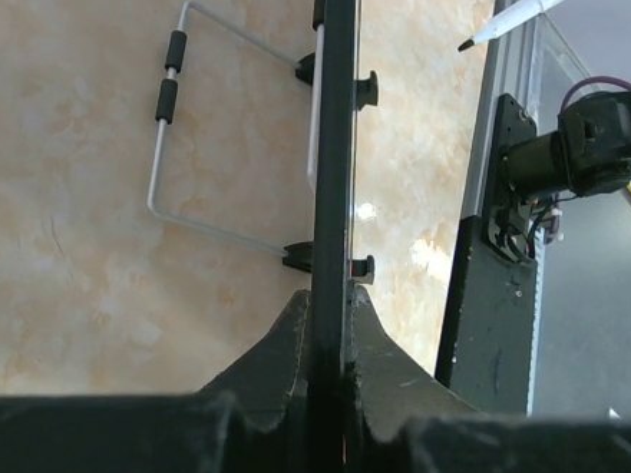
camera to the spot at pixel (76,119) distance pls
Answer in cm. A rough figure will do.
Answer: About 31 centimetres.
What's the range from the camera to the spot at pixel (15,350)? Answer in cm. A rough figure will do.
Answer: I'd say 27 centimetres.
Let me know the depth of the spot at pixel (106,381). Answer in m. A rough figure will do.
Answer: Its depth is about 0.29 metres.
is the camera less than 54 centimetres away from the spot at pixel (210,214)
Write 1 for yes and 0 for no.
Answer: 1
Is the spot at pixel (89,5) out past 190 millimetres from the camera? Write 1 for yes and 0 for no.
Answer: 1
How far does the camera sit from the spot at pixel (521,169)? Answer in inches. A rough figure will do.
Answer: The spot at pixel (521,169) sits about 23 inches away.
